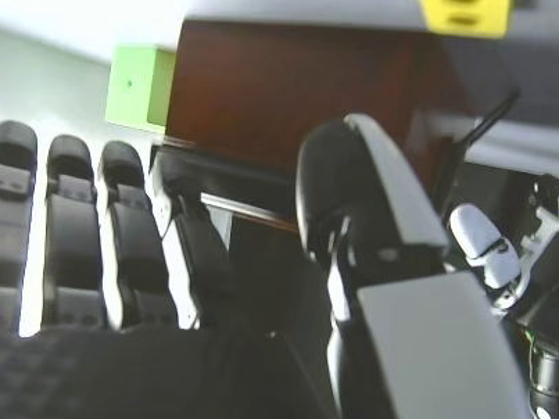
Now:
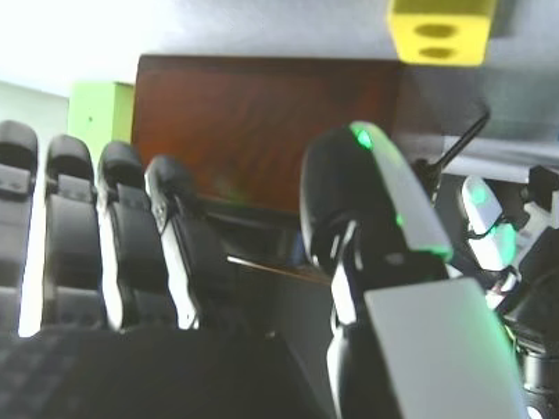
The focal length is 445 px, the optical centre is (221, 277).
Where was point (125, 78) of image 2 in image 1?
[167, 41]
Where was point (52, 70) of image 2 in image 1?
[96, 32]
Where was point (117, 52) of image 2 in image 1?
[157, 10]
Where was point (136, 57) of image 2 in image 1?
[180, 20]
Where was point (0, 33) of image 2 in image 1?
out of view
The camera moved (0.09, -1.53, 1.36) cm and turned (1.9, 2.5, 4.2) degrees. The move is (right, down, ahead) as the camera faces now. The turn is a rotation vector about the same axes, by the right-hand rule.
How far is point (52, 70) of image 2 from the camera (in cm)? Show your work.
Same point in image 1: (96, 32)
Lens distortion: too large to triangulate
Estimated depth ~ 28.9 cm
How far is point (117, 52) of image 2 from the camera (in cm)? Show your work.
Same point in image 1: (157, 10)
Lens distortion: too large to triangulate
Estimated depth ~ 21.6 cm
